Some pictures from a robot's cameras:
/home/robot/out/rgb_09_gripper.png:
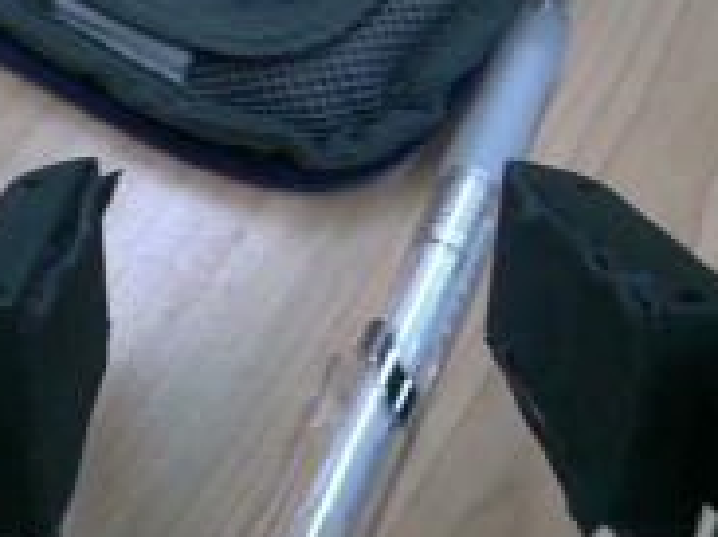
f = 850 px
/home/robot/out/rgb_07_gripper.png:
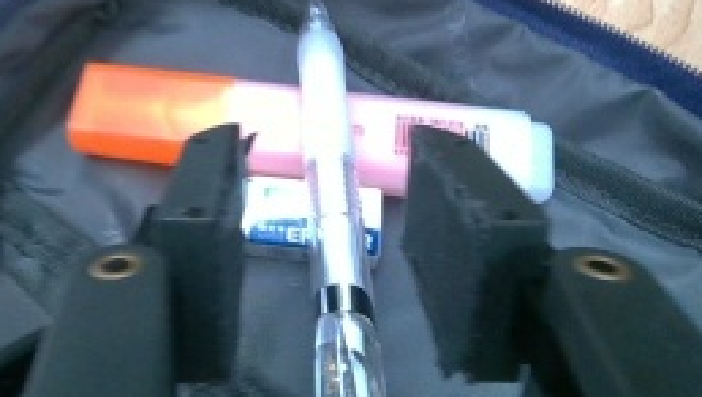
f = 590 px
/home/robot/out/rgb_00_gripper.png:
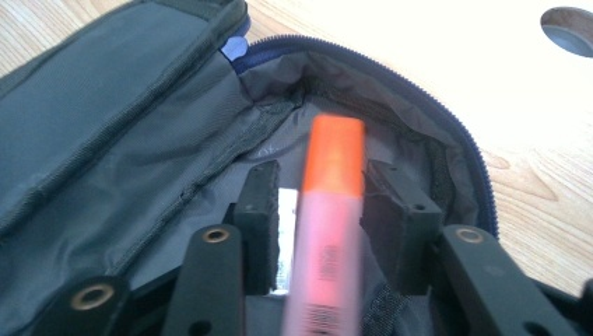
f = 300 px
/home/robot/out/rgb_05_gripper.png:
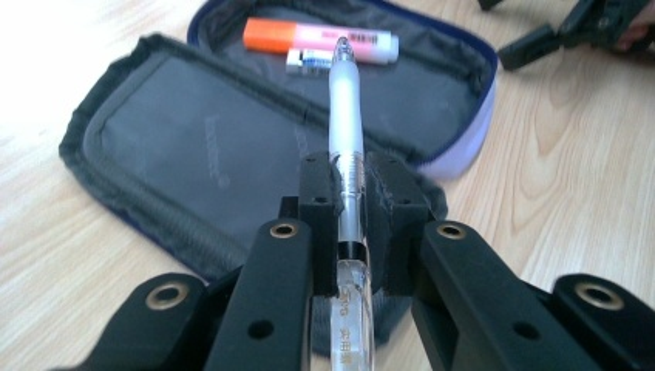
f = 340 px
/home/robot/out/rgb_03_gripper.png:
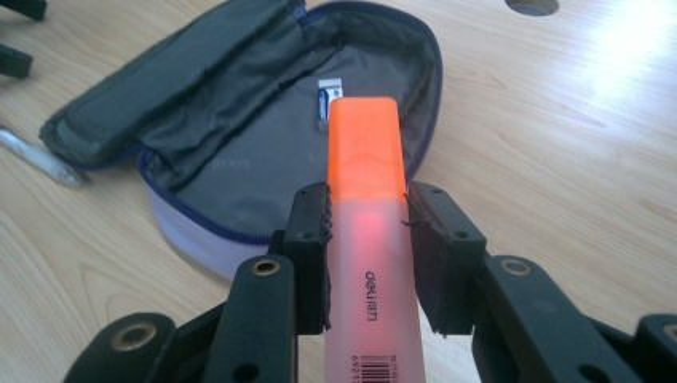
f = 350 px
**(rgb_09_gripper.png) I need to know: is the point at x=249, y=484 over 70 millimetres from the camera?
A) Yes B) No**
A) Yes

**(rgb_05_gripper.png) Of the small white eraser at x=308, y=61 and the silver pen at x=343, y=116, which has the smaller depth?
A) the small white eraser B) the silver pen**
B) the silver pen

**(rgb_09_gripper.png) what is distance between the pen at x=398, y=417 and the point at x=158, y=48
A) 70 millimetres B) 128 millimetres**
A) 70 millimetres

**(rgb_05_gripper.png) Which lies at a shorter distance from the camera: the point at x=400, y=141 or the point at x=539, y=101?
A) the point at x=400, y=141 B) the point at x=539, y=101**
A) the point at x=400, y=141

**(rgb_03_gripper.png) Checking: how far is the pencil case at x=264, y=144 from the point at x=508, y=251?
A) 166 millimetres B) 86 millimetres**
A) 166 millimetres

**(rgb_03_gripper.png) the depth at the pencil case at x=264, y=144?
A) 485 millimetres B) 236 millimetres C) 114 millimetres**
B) 236 millimetres

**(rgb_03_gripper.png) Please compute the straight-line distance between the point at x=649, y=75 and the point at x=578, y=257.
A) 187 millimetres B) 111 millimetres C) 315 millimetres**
A) 187 millimetres

